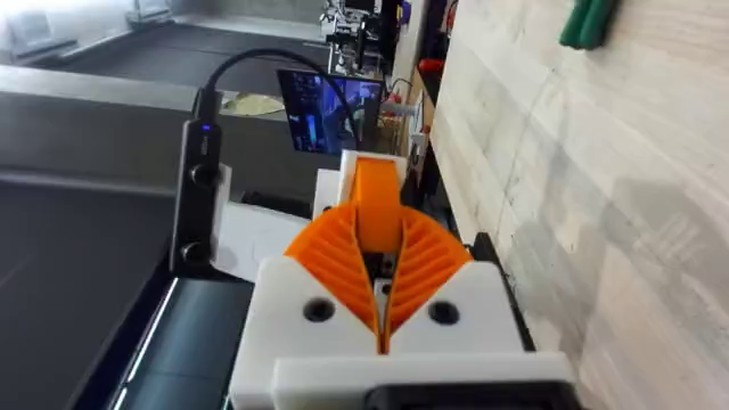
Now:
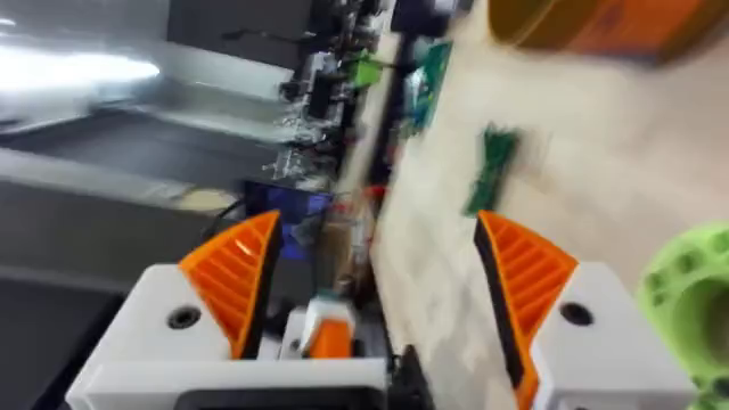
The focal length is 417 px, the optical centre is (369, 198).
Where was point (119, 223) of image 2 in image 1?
[174, 135]
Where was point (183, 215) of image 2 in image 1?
[234, 122]
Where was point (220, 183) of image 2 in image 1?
[268, 87]
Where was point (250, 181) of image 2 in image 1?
[286, 70]
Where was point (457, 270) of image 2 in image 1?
[548, 129]
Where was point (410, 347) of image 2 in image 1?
[483, 236]
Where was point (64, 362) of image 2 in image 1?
[150, 265]
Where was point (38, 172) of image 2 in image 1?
[91, 90]
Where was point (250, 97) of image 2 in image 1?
out of view
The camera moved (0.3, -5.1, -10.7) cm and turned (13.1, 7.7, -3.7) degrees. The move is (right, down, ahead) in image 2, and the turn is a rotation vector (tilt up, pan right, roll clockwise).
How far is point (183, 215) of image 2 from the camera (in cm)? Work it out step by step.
In image 1: (234, 122)
Lens distortion: small
Corrected for the turn = (234, 122) rotated by (-13.1, -7.7, 3.7) degrees = (174, 206)
Shift in x = 174 - 183 = -9 px, too small to triangulate
Depth by eye ≈ 216.7 cm
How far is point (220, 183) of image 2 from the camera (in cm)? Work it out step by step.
In image 1: (268, 87)
Lens distortion: small
Corrected for the turn = (268, 87) rotated by (-13.1, -7.7, 3.7) degrees = (215, 174)
Shift in y = 174 - 183 = -9 px, too small to triangulate
Depth by eye ≈ 344.1 cm
